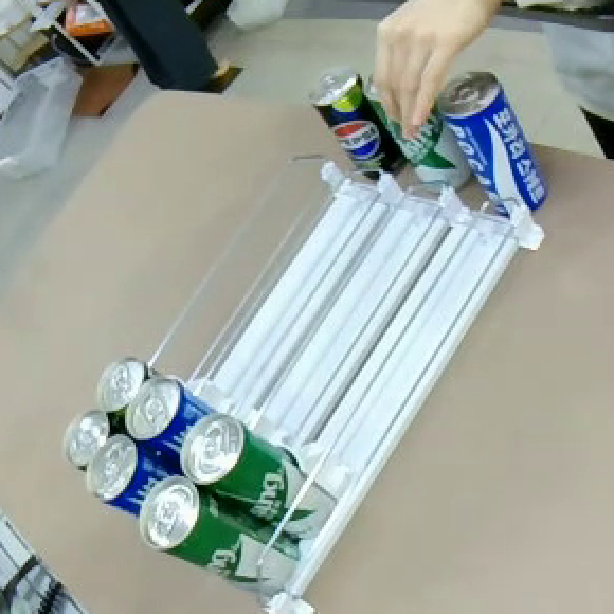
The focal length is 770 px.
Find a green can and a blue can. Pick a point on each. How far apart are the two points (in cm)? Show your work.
Green can: at (185, 524), depth ≈ 49.7 cm
Blue can: at (161, 411), depth ≈ 55.5 cm
Gap across the image ≈ 7.8 cm
Depth gap = 55.5 − 49.7 = 5.8 cm
Straight-line distance = √(gap across the image² + depth gap²) = √(7.8² + 5.8²) = 9.7 cm
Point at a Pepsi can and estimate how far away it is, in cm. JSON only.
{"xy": [341, 100], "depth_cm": 65.6}
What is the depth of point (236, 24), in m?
2.820
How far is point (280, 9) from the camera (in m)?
2.633
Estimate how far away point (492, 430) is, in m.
0.572
